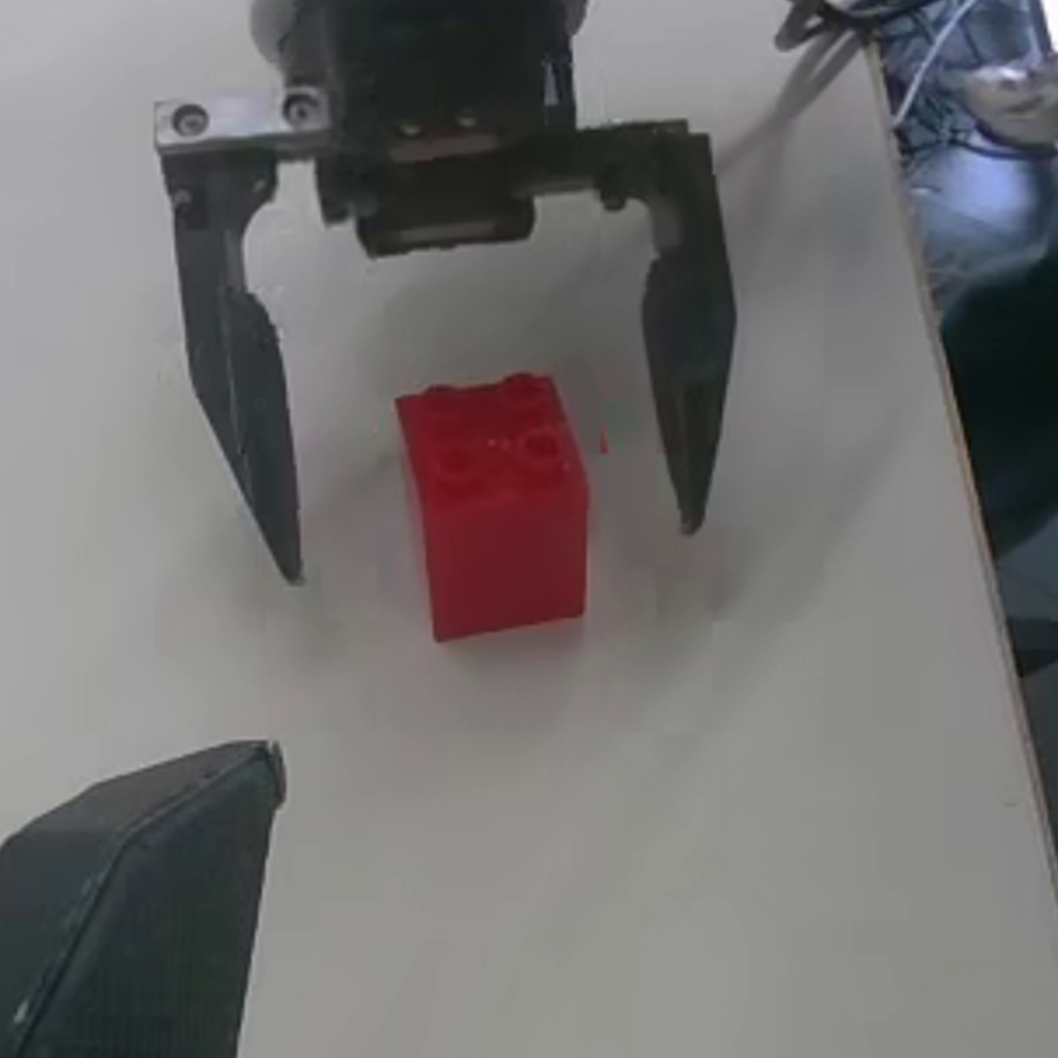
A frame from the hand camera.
The estimated width of the red cube is 3.0 cm.
The physical length of the red cube comes to roughly 4.4 cm.
